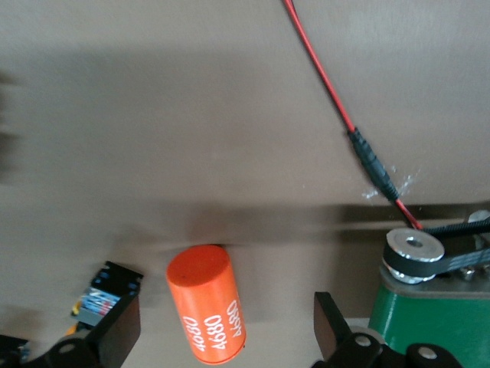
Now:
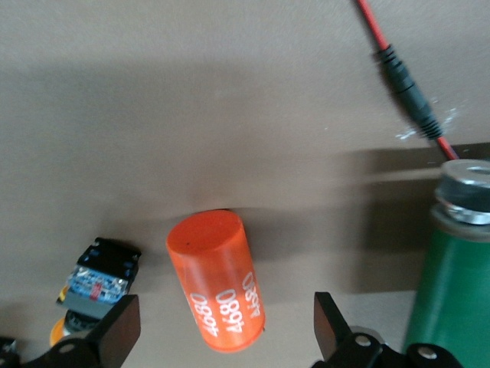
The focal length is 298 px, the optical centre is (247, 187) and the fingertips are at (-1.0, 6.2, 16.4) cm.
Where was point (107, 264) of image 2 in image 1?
[115, 286]
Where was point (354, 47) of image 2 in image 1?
[328, 126]
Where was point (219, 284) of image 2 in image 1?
[208, 311]
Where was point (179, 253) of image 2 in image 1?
[176, 284]
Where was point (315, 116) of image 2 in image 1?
[295, 177]
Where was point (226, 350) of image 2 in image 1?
[211, 363]
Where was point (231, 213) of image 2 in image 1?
[221, 249]
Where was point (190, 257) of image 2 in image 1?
[185, 288]
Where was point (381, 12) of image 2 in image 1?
[350, 103]
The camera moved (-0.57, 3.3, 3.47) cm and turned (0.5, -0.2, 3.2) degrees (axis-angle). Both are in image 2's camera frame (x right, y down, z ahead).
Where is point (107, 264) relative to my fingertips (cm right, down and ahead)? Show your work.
Same point in image 1: (115, 286)
Lens distortion: small
Without the rotation = (115, 286) rotated by (-0.5, 0.2, -3.2) degrees = (122, 296)
Parallax in y = 296 − 264 = 32 px
Pixels from centre = 296 − 187 = 109 px
Depth = (focal length × move down − pixels from centre × move ahead) ÷ parallax = (298 × 3.3 − 109 × 3.47) ÷ 32 = (983.4 − 378.23) ÷ 32 = 605.17 ÷ 32 = 18.9 cm
Right of the camera = (x − centre x) × depth ÷ focal length = (107 − 247) × 18.9 ÷ 298 = -8.9 cm
Down from the camera = (y − centre y) × depth ÷ focal length = (264 − 187) × 18.9 ÷ 298 = 4.9 cm
Offset = (right, down, depth) − fingertips = (-8.9, 4.9, 18.9) − (-1.0, 6.2, 16.4) = (-7.9, -1.3, 2.5) cm
Would closing now pinch that exact spot? no
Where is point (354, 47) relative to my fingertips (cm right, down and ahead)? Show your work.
Same point in image 1: (328, 126)
Lens distortion: small
Without the rotation = (328, 126) rotated by (-0.5, 0.2, -3.2) degrees = (326, 124)
Parallax in y = 124 − 47 = 77 px
Pixels from centre = 124 − 187 = -63 px
Depth = (focal length × move down − pixels from centre × move ahead) ÷ parallax = (298 × 3.3 − (-63) × 3.47) ÷ 77 = (983.4 − (-218.61)) ÷ 77 = 1202.01 ÷ 77 = 15.6 cm
Right of the camera = (x − centre x) × depth ÷ focal length = (354 − 247) × 15.6 ÷ 298 = 5.6 cm
Down from the camera = (y − centre y) × depth ÷ focal length = (47 − 187) × 15.6 ÷ 298 = -7.3 cm
Offset = (right, down, depth) − fingertips = (5.6, -7.3, 15.6) − (-1.0, 6.2, 16.4) = (6.6, -13.5, -0.8) cm
Would closing now pinch that exact spot? no
